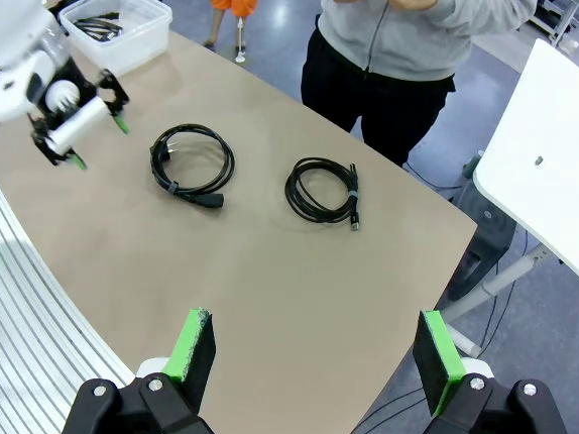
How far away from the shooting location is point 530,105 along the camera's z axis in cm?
91.7

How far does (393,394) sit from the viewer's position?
1341 mm

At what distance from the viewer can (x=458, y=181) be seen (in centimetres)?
187.5

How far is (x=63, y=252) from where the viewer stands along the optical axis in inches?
21.44

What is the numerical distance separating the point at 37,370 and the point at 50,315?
0.313 ft

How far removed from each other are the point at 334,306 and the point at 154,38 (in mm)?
719

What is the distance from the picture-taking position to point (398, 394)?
4.406 feet

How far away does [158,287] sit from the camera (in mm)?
536

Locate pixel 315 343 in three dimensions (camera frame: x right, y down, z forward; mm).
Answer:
(37, 187, 516)

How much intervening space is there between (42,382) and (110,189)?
0.360m

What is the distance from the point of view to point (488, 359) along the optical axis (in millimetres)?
1381

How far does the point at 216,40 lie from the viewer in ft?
7.623

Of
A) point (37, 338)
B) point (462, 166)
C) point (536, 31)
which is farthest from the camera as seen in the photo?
point (536, 31)

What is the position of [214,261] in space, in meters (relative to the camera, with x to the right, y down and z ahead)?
(-0.119, 0.071, 0.568)

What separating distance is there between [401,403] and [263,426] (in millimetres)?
1112

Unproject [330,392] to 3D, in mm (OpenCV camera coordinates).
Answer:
(57, 251, 481)

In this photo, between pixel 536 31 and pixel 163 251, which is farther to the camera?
pixel 536 31

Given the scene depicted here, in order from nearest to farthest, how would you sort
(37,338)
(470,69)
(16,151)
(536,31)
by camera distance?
(37,338) < (16,151) < (470,69) < (536,31)

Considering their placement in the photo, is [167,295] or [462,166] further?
[462,166]

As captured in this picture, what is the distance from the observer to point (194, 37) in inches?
93.77

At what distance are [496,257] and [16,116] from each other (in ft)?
4.801

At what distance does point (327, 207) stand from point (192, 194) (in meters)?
0.236

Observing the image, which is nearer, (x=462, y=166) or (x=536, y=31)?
(x=462, y=166)
